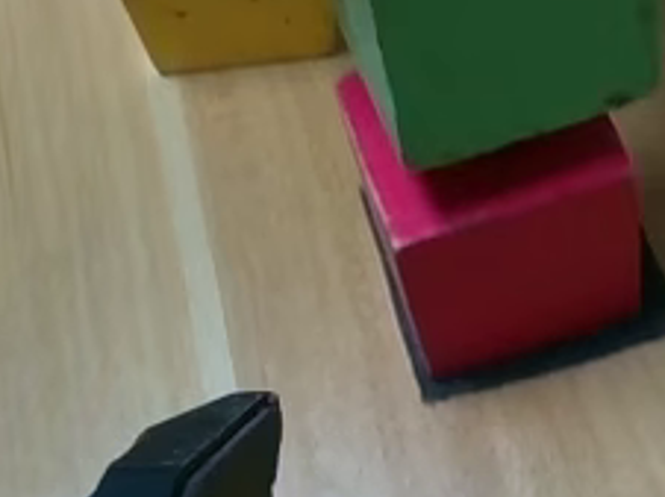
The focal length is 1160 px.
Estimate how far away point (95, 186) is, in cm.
24.1
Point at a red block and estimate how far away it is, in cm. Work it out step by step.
Pixel: (498, 224)
Endpoints: (375, 232), (635, 167)
Size in pixels = √((635 - 375)² + (232 - 167)²) = 268 px
True size ≈ 4.1 cm
Distance = focal length · true size / size in pixels = 1160 · 4.1 / 268 = 17.7 cm
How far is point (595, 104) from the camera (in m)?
0.164
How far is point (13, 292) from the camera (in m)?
0.228
